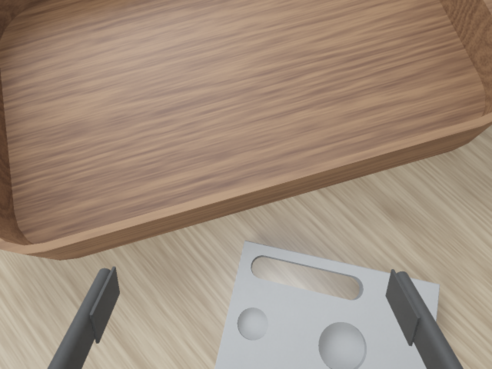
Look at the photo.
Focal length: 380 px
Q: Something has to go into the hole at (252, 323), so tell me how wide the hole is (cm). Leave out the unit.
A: 1.8
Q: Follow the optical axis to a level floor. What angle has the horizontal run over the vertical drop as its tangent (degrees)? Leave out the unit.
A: 17
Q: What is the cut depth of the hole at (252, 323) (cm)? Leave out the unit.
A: 0.3
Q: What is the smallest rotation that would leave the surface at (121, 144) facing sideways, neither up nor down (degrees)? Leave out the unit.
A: 90
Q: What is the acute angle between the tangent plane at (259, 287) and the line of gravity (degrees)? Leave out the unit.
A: 90
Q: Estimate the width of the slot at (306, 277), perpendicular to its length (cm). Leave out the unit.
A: 1.4
